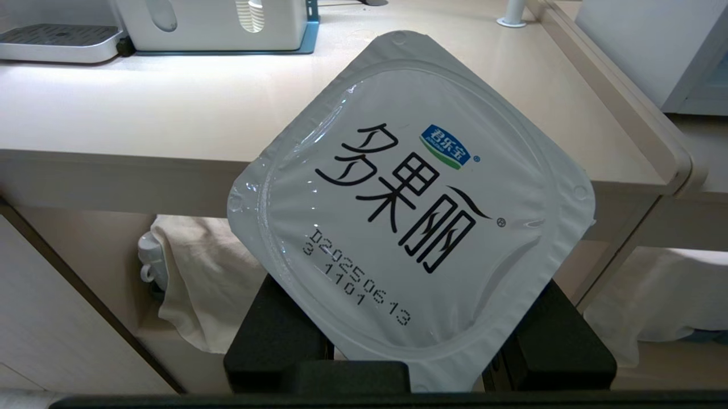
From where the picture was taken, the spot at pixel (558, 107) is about 49.5 centimeters away.
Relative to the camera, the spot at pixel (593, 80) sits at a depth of 53.1 centimeters.
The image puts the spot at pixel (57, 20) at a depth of 63.7 centimeters.
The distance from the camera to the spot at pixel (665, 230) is 43.9 centimeters.
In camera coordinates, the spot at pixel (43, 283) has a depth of 62.0 centimeters.
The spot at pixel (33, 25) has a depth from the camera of 63.7 centimeters.
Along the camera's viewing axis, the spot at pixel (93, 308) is 67.4 centimeters out.
